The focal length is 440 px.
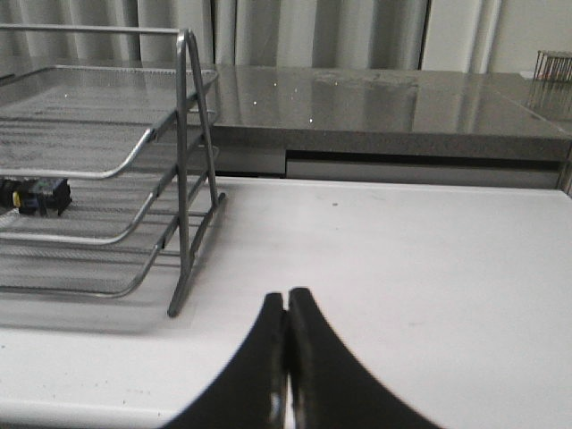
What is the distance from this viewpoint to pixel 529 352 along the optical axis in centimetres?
41.8

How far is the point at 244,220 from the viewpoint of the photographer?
63.3 cm

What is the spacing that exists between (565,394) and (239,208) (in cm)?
44.6

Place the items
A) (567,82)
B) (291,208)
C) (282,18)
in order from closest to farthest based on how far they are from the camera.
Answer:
(291,208)
(567,82)
(282,18)

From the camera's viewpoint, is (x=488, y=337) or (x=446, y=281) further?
(x=446, y=281)

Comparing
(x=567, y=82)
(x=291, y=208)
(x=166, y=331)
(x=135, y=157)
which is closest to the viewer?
(x=135, y=157)

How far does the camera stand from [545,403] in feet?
1.204

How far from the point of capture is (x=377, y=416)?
2.39 inches

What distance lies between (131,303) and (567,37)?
4.220ft

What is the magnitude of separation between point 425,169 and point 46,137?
56.1cm

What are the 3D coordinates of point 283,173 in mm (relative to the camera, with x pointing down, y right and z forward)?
(-53, 1, 764)

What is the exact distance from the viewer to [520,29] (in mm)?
1184

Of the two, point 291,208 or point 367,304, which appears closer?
point 367,304

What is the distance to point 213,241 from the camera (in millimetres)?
580

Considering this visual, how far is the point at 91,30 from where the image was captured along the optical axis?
45.3 centimetres

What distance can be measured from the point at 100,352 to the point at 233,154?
418 mm

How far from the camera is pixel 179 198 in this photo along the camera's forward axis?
0.472 m

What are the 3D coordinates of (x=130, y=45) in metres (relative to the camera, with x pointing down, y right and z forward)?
(-0.460, -0.443, 1.282)

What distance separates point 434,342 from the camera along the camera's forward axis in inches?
16.77

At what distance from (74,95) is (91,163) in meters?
0.296

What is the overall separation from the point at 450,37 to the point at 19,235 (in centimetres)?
117.0

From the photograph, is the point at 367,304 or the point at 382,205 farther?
the point at 382,205

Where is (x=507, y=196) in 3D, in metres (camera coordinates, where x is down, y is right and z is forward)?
(-0.013, 0.363, 0.719)
